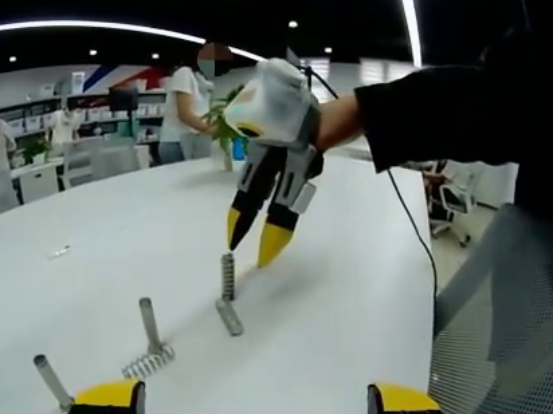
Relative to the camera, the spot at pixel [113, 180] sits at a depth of 104 cm.
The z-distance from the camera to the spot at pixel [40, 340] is 20 cm.
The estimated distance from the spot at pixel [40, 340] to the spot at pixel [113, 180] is 97 cm.
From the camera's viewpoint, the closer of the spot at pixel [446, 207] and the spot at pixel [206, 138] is the spot at pixel [206, 138].
